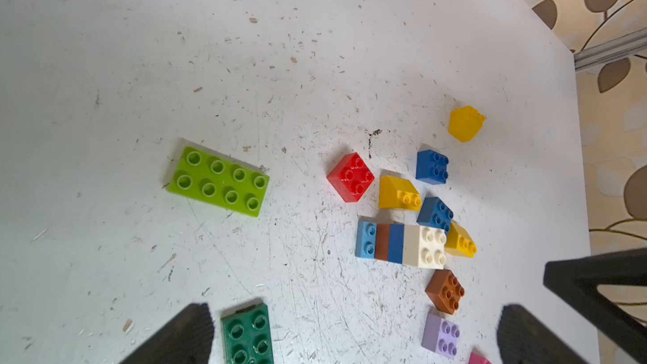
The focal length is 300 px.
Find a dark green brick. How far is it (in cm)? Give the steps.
Position in the image: (248, 356)
Edges: (225, 363), (273, 358)
Size in pixels = sqrt((273 - 225)**2 + (363 - 358)**2) = 48 px
Real size ~ 3.3 cm
Depth = focal length * real size / size in pixels = 300 * 3.3 / 48 = 20.6 cm
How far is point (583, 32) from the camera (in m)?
0.694
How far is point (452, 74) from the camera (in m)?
0.422
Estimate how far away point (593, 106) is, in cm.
73.4
